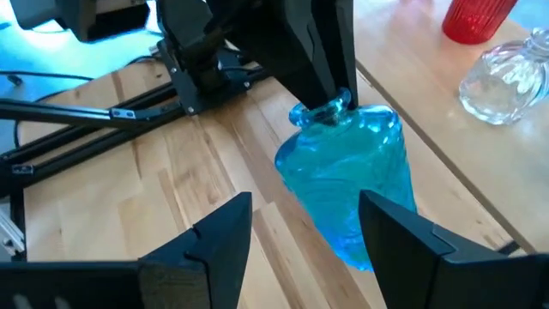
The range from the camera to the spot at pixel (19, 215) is 0.439 meters.
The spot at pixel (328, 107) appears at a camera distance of 0.137 meters.
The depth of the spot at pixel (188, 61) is 0.410 meters.
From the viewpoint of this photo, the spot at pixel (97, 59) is 0.596 meters away.
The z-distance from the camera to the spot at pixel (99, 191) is 0.448 meters.
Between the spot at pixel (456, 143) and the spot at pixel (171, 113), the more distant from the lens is the spot at pixel (171, 113).
